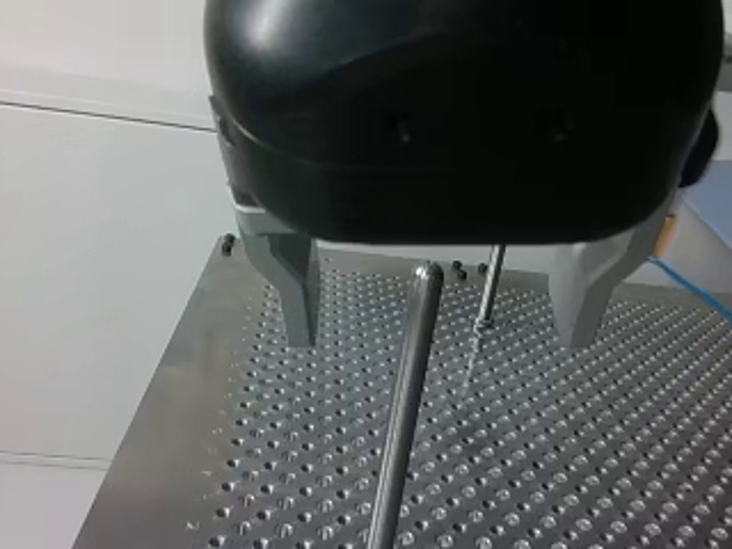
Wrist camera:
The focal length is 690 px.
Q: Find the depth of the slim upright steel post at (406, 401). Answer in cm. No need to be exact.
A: 26 centimeters
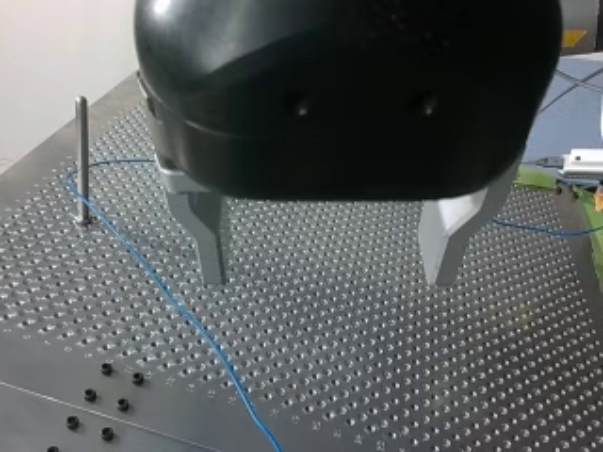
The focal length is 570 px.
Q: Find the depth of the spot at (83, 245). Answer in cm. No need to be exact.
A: 64 centimeters
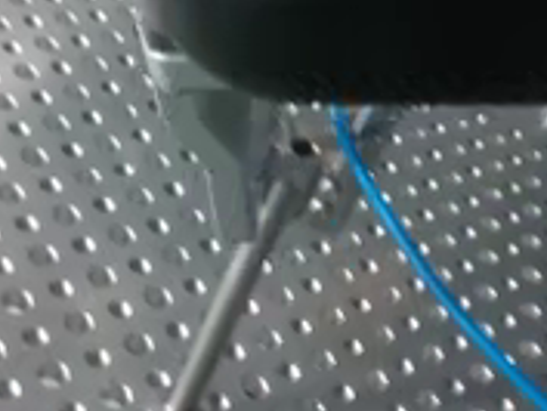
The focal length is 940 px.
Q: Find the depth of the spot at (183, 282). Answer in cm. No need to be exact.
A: 33 centimeters
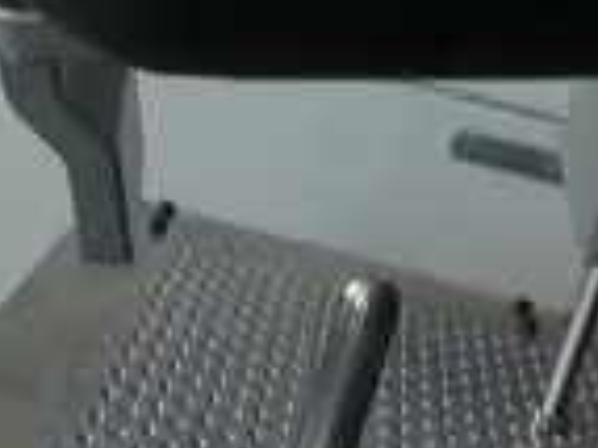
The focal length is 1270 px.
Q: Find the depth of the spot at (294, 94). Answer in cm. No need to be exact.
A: 118 centimeters
